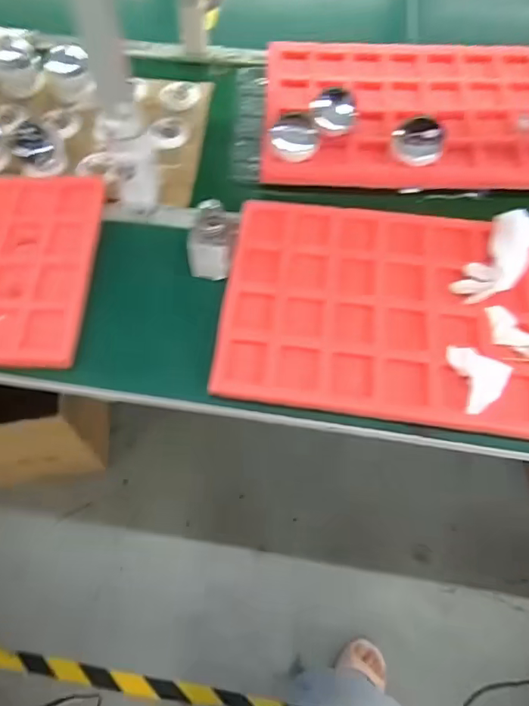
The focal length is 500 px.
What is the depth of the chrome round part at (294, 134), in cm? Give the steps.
Edge pixels: (268, 137), (320, 137)
Actual size: about 8.5 cm
Size in the image = 320 - 268 = 52 px
Distance from the camera = focal length * actual size / size in the image = 500 * 8.5 / 52 = 81.7 cm
